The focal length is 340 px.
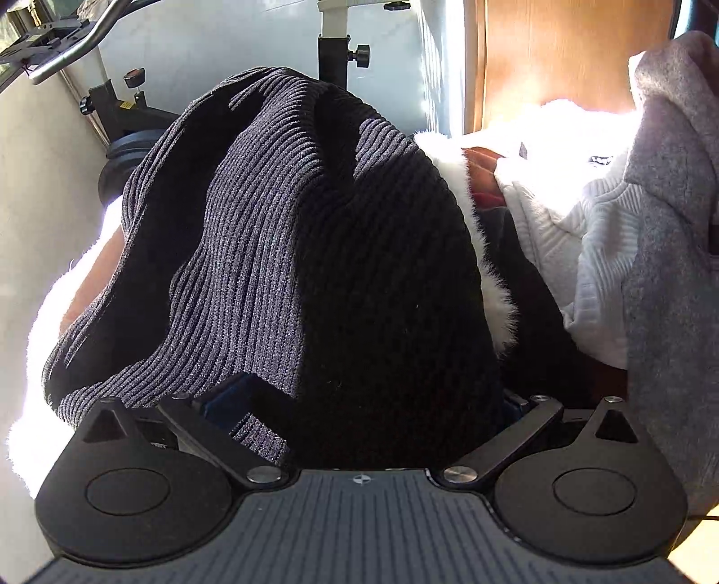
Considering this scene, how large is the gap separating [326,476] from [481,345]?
0.073 m

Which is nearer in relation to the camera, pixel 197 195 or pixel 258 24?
pixel 197 195

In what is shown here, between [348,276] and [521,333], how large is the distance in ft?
0.290

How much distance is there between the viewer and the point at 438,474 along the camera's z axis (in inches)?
2.41

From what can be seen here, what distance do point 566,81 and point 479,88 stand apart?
0.129 m

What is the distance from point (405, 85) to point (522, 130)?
715 millimetres

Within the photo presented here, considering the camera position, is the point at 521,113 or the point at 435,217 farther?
the point at 521,113

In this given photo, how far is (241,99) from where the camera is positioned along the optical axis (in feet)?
0.603

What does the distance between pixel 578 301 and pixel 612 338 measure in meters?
0.030

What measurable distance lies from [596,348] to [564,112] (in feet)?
1.016

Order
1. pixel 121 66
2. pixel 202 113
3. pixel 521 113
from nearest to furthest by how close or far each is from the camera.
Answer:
1. pixel 202 113
2. pixel 521 113
3. pixel 121 66

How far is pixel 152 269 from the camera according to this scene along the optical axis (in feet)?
0.498

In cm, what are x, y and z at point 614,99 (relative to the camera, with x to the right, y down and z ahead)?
(37.5, -29.7, 31.7)

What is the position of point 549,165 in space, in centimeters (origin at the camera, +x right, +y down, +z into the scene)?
(15.7, -11.2, 22.9)

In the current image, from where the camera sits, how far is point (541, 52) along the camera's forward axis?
0.284 m

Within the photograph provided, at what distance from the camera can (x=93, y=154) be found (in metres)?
0.802

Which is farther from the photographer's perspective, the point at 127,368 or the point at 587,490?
the point at 127,368

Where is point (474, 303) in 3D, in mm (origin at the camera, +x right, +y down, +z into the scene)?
(41, 1, 115)

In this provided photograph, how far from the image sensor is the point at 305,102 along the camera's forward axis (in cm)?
17.7

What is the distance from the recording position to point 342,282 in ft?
0.383

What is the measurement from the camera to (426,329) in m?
0.111

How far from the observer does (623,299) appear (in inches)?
5.45

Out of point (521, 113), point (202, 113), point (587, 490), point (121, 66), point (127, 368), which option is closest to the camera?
point (587, 490)
